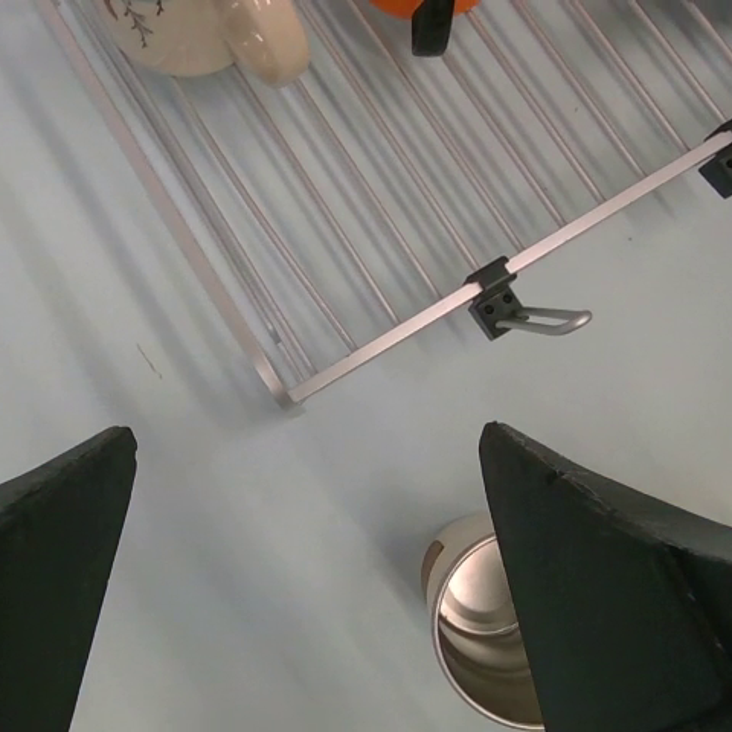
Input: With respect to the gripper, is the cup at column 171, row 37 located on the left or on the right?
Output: Left.
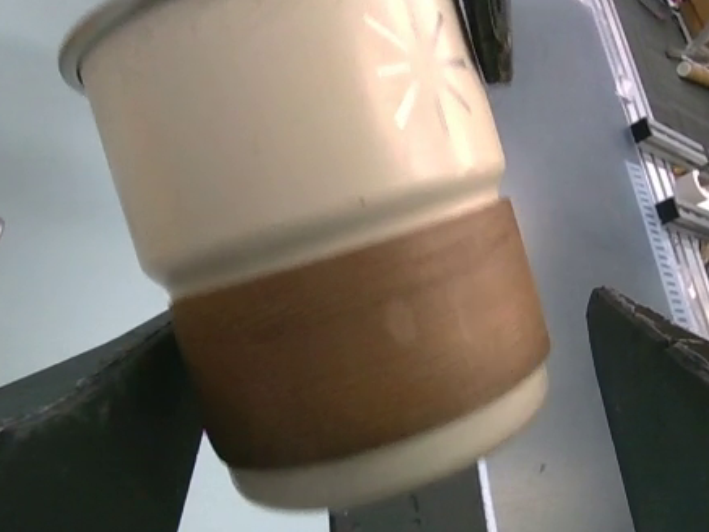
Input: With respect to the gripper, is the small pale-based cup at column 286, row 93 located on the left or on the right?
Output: Left.
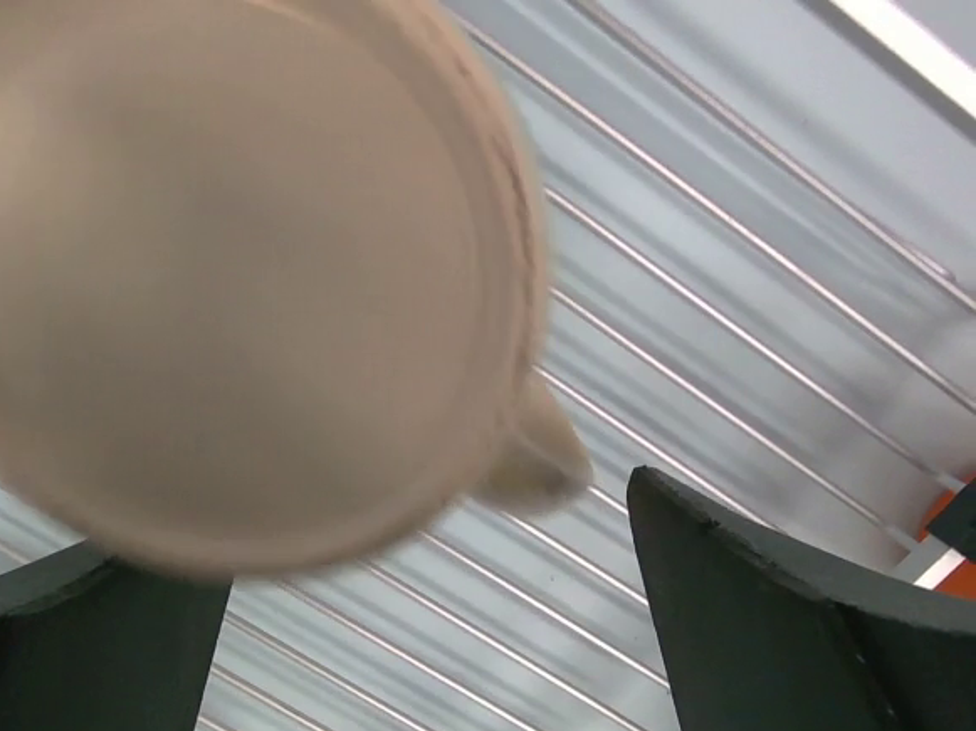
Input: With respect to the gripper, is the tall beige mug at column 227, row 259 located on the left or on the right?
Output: Left.
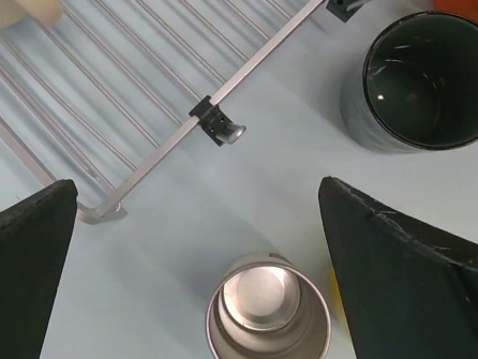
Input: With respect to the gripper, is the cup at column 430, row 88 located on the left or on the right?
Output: Right.
